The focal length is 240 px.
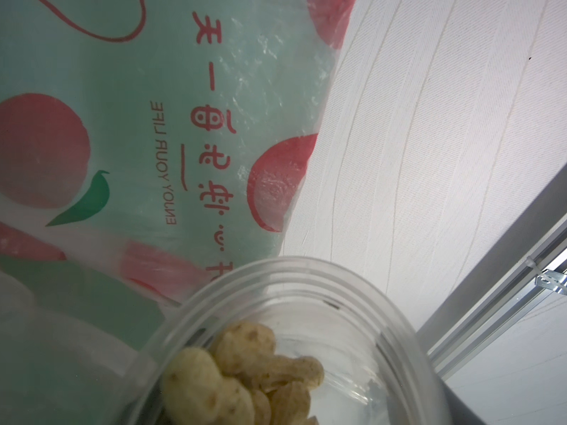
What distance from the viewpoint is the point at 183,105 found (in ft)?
0.393

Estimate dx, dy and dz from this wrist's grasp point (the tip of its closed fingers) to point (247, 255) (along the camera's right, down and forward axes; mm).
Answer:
(-27, -23, 56)

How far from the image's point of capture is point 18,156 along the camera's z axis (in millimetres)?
124

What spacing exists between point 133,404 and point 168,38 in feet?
0.415

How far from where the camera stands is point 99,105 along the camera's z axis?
0.391 ft

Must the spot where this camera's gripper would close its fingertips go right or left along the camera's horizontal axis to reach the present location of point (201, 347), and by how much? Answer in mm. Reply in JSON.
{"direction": "left", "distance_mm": 34}

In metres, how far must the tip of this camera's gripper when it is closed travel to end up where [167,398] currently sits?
0.046

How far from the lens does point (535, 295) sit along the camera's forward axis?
30.1cm

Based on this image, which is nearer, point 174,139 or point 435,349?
point 174,139

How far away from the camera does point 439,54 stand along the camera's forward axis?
11.29 inches

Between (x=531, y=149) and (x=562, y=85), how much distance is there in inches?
2.73

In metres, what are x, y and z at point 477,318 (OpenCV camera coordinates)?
(0.301, 0.153, 0.361)

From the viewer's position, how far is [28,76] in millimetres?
114

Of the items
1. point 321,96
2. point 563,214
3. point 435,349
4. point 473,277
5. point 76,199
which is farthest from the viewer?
point 435,349

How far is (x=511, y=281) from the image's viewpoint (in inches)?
12.66

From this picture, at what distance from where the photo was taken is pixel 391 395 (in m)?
0.085

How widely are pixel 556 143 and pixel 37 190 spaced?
1.599ft

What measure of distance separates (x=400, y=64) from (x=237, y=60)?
0.954 ft

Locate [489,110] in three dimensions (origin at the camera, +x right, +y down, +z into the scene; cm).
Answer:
(26.0, -12.0, 28.8)

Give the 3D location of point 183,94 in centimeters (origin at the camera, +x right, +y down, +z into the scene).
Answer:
(-4.9, -5.4, 11.8)

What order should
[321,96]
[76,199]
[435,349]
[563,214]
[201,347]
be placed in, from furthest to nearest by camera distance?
[435,349] → [563,214] → [76,199] → [321,96] → [201,347]

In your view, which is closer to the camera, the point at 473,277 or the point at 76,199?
the point at 76,199

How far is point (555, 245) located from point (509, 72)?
0.204m

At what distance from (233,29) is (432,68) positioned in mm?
304

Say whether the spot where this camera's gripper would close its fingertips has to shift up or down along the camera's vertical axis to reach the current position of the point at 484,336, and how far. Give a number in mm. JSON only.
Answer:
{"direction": "down", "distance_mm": 129}

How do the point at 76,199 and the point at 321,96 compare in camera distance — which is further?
the point at 76,199

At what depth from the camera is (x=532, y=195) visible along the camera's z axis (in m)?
0.305
